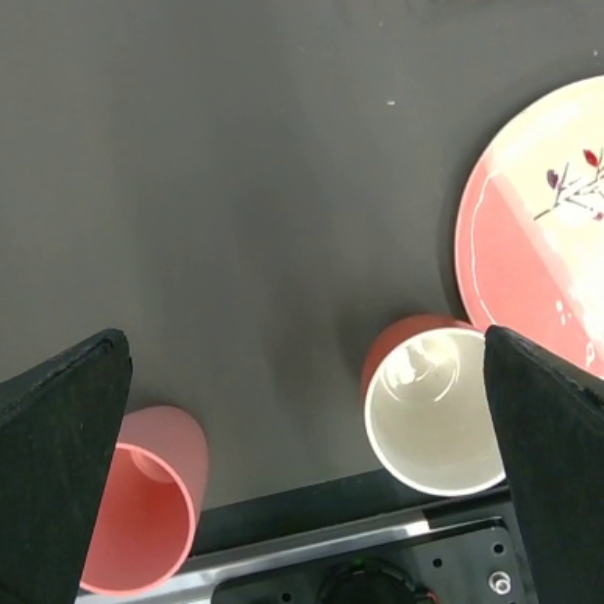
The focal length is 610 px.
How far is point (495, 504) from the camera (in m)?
0.39
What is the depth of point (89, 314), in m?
0.40
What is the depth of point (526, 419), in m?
0.12
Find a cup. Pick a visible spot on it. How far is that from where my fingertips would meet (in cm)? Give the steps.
Where the fingertips would meet: at (303, 343), depth: about 14.9 cm
Cup: at (155, 525), depth: about 34.1 cm
Forward = object depth - fingertip depth = 34.1 - 14.9 = 19.2 cm
Right of the fingertips: about -8.2 cm
Down from the fingertips: about 12.7 cm
Total distance = sqrt(forward^2 + right^2 + down^2) = sqrt(19.2^2 + (-8.2)^2 + 12.7^2) = 24.4 cm
